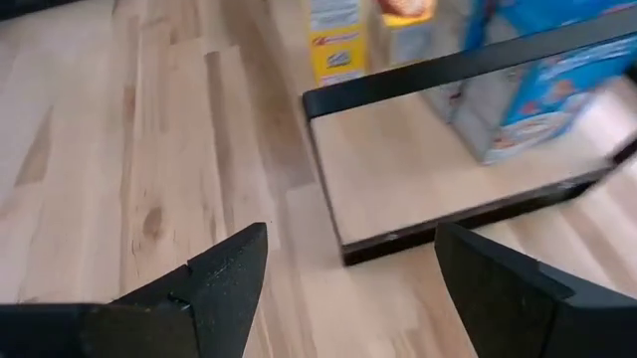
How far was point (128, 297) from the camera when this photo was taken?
60 millimetres

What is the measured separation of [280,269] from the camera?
0.848 feet

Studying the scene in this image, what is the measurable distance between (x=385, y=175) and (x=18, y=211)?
36.0 cm

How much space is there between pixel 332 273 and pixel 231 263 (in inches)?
7.41

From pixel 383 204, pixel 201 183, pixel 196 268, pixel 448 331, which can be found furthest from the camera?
pixel 201 183

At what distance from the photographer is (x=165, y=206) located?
30.0cm

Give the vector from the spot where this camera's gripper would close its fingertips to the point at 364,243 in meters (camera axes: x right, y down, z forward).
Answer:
(0.019, 0.031, 0.138)

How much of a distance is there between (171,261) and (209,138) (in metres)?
0.129

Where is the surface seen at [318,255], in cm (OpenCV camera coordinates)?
(-0.6, 6.2, 26.1)

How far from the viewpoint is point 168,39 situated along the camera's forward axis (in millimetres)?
432

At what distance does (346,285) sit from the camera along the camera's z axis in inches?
9.71

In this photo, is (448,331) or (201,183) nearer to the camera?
(448,331)

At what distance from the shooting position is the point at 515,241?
250 mm

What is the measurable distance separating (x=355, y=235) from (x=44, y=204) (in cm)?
30.9

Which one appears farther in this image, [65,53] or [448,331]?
[65,53]

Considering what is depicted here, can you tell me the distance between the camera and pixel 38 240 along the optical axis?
0.297 metres

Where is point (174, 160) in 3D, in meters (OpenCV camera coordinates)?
(-0.154, -0.018, 0.327)

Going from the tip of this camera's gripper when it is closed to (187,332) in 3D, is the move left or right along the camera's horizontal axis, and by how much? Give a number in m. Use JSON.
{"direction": "left", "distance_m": 0.035}

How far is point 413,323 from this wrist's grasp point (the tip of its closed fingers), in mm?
156

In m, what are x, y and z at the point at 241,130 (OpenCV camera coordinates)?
(-0.088, -0.049, 0.337)

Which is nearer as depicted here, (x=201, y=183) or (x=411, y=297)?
(x=411, y=297)

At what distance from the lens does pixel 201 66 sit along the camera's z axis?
39.7cm

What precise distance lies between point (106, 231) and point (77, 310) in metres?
0.314

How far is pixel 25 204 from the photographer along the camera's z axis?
1.045ft

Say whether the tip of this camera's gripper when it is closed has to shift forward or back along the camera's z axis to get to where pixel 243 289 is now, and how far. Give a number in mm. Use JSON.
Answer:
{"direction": "back", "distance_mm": 27}

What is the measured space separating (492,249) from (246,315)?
0.066 meters

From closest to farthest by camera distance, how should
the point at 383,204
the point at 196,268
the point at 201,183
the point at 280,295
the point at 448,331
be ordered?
the point at 196,268
the point at 448,331
the point at 280,295
the point at 383,204
the point at 201,183
